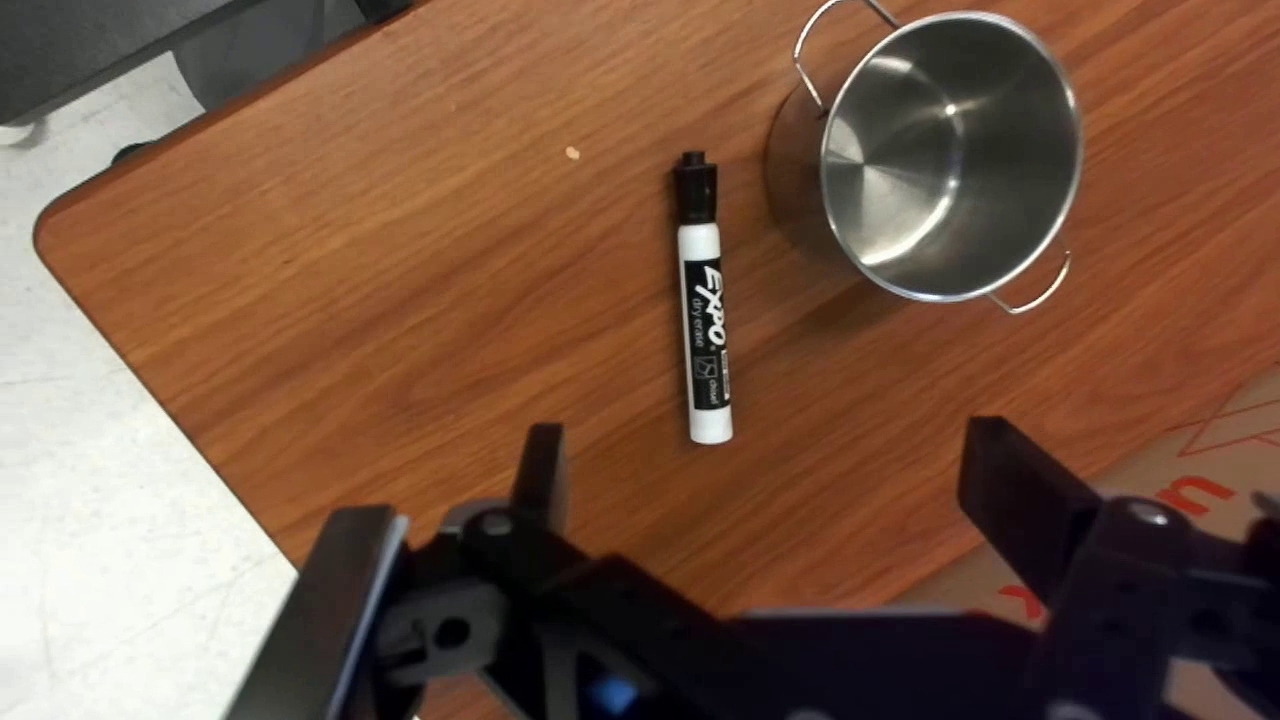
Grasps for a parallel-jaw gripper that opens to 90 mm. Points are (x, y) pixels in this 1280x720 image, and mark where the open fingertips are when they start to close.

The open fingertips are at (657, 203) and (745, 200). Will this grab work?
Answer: No

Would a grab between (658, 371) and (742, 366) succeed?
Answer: Yes

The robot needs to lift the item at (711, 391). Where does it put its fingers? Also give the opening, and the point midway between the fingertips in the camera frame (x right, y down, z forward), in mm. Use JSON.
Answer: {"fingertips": [[655, 300], [742, 333]], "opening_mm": 40, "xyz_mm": [24, -19, 309]}

